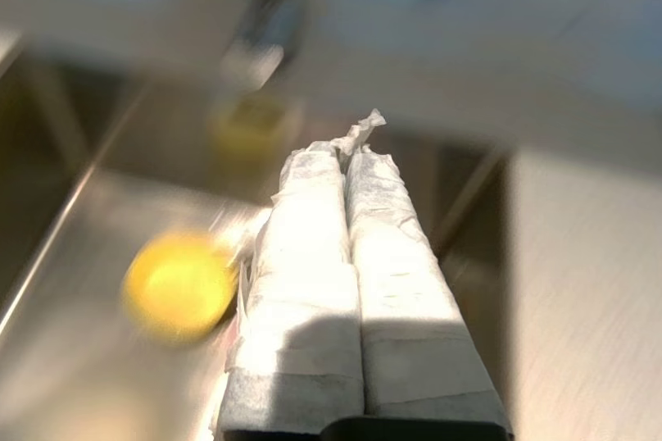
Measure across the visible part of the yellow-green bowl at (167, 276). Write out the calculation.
Real size: about 12.0 cm
Endpoints: (133, 259), (228, 307)
Size in the image = sqrt((228 - 133)^2 + (307 - 259)^2) = 106 px
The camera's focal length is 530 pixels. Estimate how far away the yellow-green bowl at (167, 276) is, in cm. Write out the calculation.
Depth = focal length * real size / size in the image = 530 * 12.0 / 106 = 60.0 cm
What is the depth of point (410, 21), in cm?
48.2
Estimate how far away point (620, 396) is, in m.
0.368
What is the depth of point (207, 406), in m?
0.555
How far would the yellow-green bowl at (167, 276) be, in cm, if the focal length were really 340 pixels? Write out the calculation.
Depth = focal length * real size / size in the image = 340 * 12.0 / 106 = 38.5 cm
